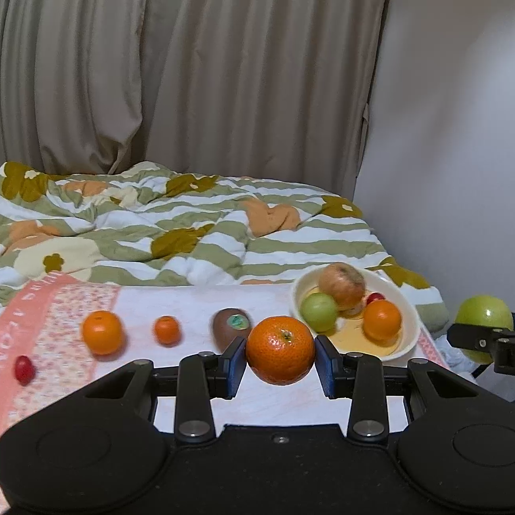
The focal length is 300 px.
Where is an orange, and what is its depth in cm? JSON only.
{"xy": [280, 346], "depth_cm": 13.5}
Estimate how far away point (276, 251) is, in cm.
91.4
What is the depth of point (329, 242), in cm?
96.8
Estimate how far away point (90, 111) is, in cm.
98.5
